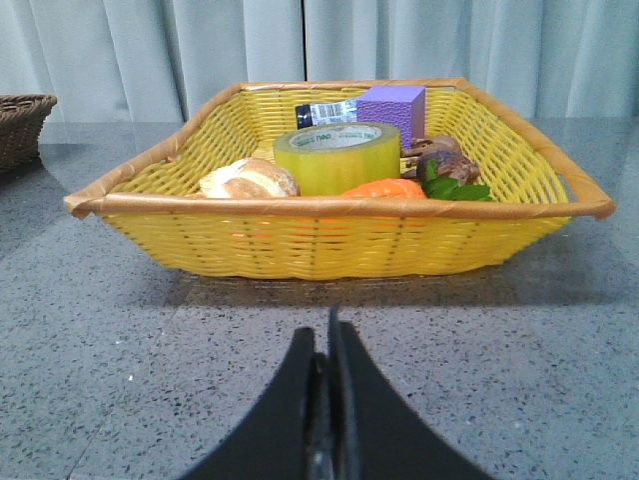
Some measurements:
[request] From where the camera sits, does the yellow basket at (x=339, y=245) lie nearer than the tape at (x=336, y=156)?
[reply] yep
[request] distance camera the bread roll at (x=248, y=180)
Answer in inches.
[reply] 13.3 in
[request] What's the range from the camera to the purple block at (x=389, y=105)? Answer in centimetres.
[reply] 50.6 cm
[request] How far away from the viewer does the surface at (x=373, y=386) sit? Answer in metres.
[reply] 0.085 m
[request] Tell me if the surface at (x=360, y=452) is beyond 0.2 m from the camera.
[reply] nope
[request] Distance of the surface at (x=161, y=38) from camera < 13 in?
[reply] nope
